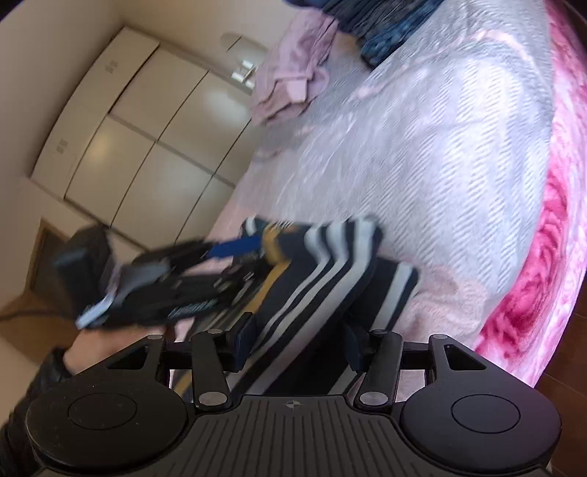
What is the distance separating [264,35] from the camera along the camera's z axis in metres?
1.555

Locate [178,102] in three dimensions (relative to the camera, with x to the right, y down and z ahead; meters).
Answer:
(-1.054, -1.374, 1.998)

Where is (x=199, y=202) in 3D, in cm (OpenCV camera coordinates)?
(-92.3, -50.7, 244.3)

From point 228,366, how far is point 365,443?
0.207ft

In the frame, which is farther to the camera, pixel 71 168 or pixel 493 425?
pixel 71 168

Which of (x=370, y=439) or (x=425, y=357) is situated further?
(x=425, y=357)

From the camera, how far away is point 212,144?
88.36 inches

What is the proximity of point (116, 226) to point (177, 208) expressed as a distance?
0.683 metres

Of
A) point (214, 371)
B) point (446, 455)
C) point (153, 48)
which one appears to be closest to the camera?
point (446, 455)

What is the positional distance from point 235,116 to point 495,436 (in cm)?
256.3

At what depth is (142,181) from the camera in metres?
2.216

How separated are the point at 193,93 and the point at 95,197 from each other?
1367 millimetres

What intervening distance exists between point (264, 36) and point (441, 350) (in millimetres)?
2287

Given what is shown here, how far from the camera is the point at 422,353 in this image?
0.084 m

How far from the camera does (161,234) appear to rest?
97.04 inches

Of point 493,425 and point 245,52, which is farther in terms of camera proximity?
point 245,52

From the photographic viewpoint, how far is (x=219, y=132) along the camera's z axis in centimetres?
221.6

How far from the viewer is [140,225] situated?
7.773 ft

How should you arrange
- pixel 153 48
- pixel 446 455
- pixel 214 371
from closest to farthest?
1. pixel 446 455
2. pixel 214 371
3. pixel 153 48

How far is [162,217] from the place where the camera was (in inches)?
95.07

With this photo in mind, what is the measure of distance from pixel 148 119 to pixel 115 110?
1.231 ft

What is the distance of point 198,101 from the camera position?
204.0 cm

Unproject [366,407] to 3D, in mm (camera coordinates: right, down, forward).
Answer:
(16, 35, 55)
